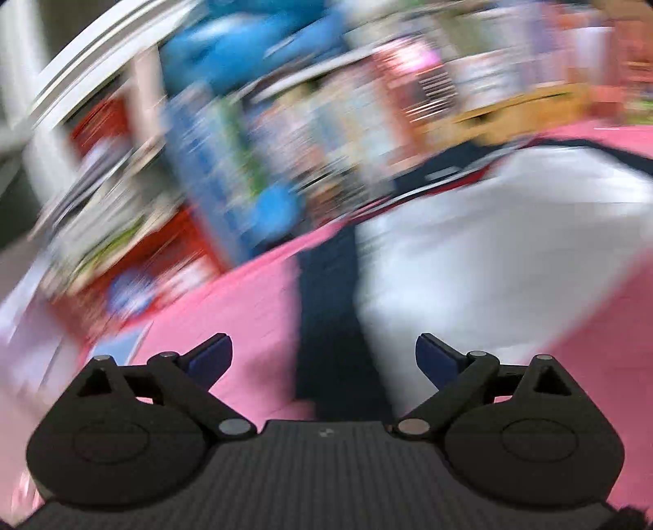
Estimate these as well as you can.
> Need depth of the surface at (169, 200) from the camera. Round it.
38 cm.
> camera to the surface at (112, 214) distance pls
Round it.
34 cm.
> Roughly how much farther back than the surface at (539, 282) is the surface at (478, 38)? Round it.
23 cm.
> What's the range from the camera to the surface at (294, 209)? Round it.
42 cm.
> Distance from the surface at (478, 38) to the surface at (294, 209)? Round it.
49 cm.
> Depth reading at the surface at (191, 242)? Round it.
42 cm.
